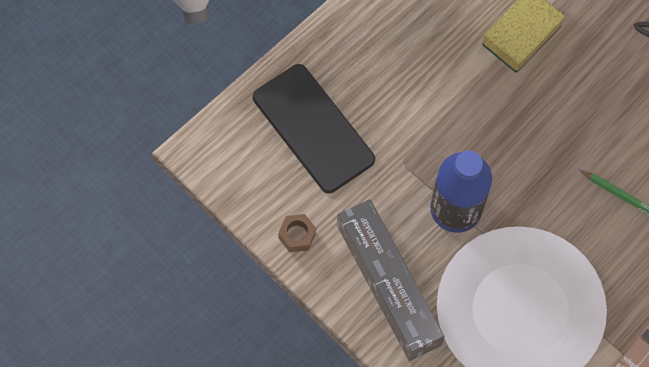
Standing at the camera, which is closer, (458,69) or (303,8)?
(458,69)

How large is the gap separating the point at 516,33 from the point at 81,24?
1.13 m

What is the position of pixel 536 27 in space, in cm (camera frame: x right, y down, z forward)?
(25.5, -18.8, 246.9)

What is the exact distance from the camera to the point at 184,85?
3.37 meters

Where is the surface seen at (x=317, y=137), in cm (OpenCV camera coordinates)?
(-0.9, -5.5, 243.9)

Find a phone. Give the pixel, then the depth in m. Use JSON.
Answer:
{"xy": [314, 128], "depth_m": 2.442}

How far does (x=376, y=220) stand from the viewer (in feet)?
7.78

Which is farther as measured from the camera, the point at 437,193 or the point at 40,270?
the point at 40,270

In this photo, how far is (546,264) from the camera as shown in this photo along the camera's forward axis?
2.39 metres

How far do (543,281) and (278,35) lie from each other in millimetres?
1125

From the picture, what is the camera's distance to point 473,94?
247.0 cm

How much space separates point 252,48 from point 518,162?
3.384 ft

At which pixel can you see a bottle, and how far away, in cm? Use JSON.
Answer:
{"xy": [461, 191], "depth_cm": 230.2}

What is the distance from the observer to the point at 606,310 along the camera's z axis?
2367 millimetres

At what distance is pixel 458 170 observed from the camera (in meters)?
2.28

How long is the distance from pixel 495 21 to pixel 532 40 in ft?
0.22

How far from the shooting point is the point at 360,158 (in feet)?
7.98

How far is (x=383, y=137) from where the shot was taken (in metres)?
2.45
